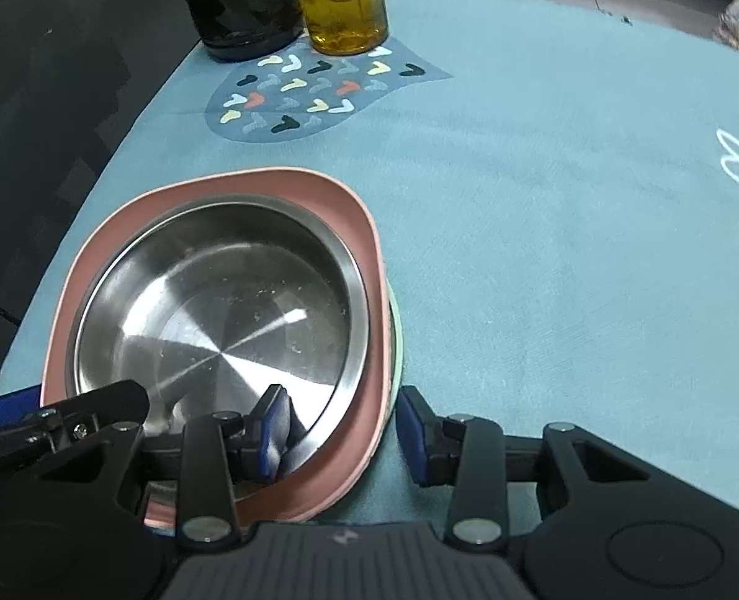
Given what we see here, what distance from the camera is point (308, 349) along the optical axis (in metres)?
0.157

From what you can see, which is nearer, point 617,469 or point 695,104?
point 617,469

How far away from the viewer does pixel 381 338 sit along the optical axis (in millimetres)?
142

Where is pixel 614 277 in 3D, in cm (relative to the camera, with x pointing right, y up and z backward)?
(10.9, 0.9, -18.5)

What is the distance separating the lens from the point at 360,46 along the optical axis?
0.273 metres

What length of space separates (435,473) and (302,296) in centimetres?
8.8

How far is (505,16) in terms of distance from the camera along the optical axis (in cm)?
28.2

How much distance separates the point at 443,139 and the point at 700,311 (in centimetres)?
15.6

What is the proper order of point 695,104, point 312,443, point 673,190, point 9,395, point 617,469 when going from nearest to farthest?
point 617,469
point 312,443
point 9,395
point 673,190
point 695,104

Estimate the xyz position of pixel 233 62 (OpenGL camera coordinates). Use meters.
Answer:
(-0.097, 0.173, -0.294)

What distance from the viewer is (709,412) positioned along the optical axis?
0.496 ft

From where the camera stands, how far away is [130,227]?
0.175 meters

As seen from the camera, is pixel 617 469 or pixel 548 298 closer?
pixel 617 469

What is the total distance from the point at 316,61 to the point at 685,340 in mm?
273

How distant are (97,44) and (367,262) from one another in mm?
397

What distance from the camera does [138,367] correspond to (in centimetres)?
16.5

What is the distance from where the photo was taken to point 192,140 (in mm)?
259

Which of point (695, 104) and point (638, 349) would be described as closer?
point (638, 349)

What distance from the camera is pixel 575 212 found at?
202 millimetres

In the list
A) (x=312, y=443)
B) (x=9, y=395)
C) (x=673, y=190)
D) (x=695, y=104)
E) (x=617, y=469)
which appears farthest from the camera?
(x=695, y=104)

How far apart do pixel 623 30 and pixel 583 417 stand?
0.288 m

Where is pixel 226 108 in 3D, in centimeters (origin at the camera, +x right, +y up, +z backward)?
(-9.0, 12.2, -26.8)

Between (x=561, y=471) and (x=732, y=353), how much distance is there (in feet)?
0.516
